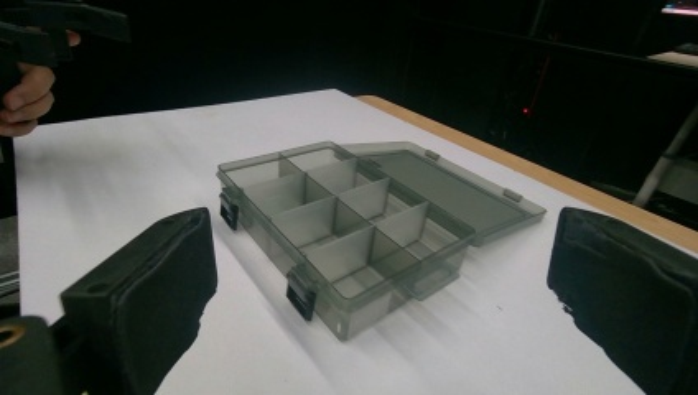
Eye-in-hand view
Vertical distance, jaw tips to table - 0.135 metres
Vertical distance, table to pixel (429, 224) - 0.023 metres
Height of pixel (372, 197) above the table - 0.027 metres
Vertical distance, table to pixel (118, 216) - 0.000 metres
